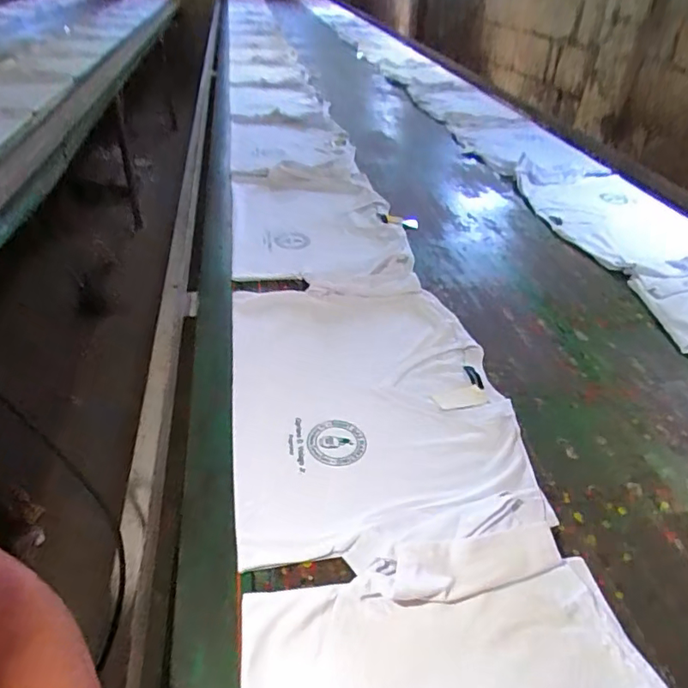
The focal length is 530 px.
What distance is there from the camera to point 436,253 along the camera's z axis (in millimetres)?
1088

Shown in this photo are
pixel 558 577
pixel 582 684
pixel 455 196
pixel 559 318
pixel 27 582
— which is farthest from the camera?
pixel 455 196

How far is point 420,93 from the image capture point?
210.8cm

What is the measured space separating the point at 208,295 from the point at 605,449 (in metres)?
0.68

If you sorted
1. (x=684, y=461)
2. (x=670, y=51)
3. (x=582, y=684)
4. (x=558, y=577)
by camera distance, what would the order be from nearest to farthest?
(x=582, y=684)
(x=558, y=577)
(x=684, y=461)
(x=670, y=51)

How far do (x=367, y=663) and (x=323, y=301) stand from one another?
0.58 meters

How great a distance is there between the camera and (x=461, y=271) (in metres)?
1.05

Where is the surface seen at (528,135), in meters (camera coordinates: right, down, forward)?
(0.612, -0.694, 1.751)

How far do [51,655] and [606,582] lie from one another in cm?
50.3

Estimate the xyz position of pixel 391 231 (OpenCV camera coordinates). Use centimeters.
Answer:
(10.3, -24.4, 113.9)

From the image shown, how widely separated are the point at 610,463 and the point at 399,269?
503 millimetres

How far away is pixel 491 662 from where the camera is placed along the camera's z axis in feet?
1.55

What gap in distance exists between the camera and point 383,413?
0.71m

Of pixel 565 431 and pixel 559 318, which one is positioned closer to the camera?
pixel 565 431

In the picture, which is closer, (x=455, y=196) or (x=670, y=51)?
(x=455, y=196)

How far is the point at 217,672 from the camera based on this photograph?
47.2cm

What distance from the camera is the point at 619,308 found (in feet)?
3.15

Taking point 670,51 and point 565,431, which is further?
point 670,51

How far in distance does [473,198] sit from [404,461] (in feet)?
2.91

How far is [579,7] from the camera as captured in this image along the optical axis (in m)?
2.27

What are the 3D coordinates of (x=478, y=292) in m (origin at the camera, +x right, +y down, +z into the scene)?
(0.248, -0.094, 0.973)

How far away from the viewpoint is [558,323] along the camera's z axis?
2.854 ft

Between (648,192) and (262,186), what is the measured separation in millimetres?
997
